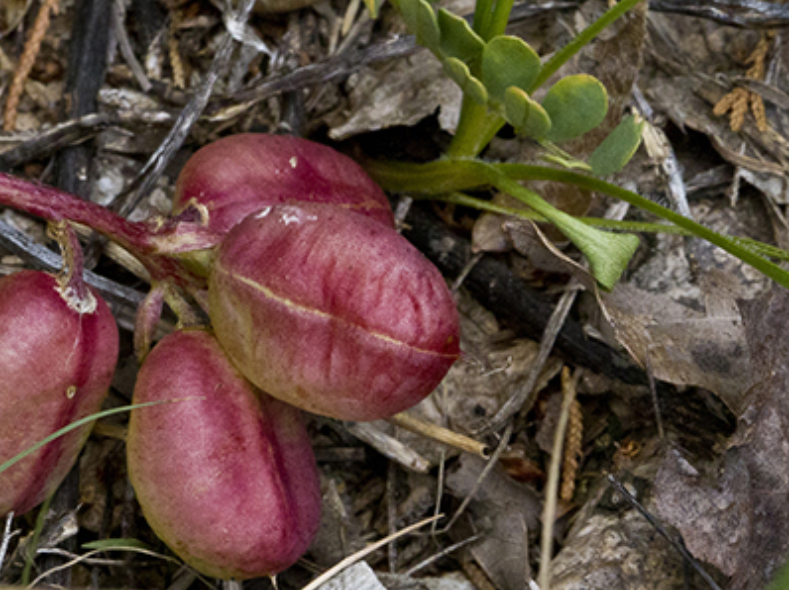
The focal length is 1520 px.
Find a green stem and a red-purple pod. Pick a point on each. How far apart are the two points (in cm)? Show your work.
Green stem: pixel (510, 171), depth: about 13.2 cm
Red-purple pod: pixel (221, 462), depth: about 12.5 cm
Offset in the image plane: about 3.5 cm
Depth offset = 13.2 - 12.5 = 0.7 cm
Distance = sqrt(offset in the image plane^2 + depth offset^2) = sqrt(3.5^2 + 0.7^2) = 3.6 cm
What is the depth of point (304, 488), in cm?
13.1
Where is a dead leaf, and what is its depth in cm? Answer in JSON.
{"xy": [754, 462], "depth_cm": 13.2}
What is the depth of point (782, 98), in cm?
14.6
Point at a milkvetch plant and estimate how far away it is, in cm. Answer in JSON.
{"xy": [244, 373], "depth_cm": 12.8}
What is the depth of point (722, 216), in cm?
14.9
